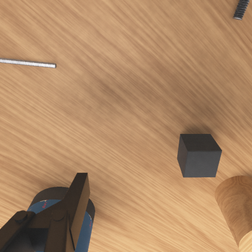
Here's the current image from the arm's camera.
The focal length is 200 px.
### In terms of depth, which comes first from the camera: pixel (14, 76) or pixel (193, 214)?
pixel (14, 76)

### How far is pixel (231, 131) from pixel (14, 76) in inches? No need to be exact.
7 inches

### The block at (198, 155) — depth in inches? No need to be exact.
5 inches

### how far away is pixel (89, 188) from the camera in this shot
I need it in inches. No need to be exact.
4 inches

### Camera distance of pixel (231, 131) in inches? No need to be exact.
6 inches

